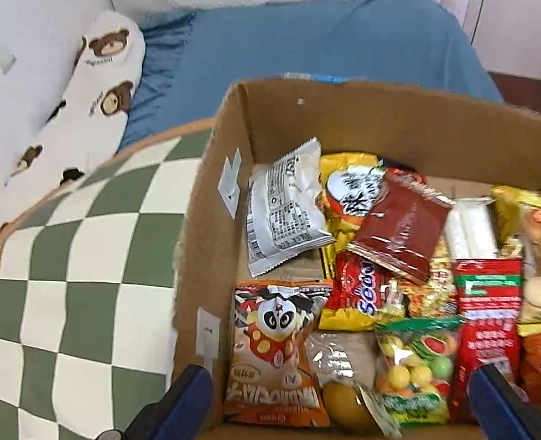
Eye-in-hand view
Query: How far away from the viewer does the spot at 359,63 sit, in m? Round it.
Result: ~0.95 m.
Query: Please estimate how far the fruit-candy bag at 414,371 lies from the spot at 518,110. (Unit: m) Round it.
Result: ~0.23 m.
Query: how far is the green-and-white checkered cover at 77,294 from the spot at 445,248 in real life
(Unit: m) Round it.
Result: ~0.34 m.
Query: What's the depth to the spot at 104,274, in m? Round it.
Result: ~0.30 m.
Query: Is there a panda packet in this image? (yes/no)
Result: Yes.
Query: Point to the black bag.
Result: I can't spot any black bag.
